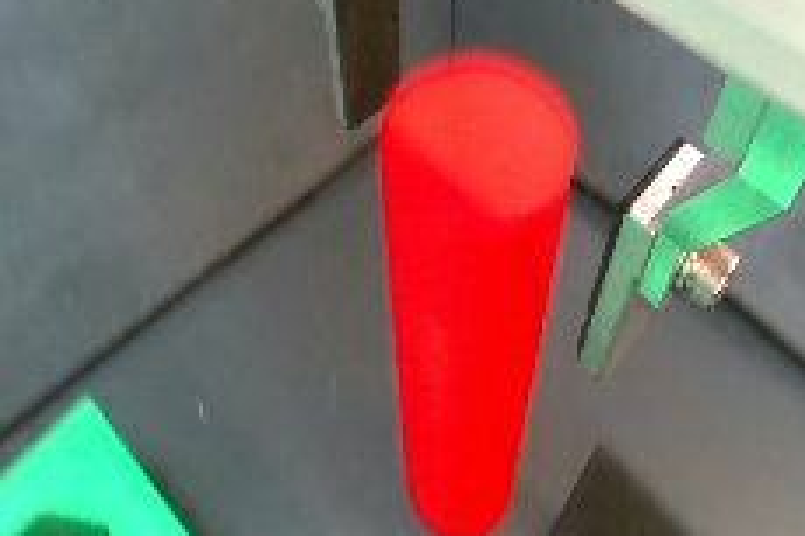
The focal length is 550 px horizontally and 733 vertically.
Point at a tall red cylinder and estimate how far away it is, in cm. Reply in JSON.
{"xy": [477, 152], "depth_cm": 13.2}
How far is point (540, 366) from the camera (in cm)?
28.5
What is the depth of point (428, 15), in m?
0.373
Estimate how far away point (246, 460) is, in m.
0.260
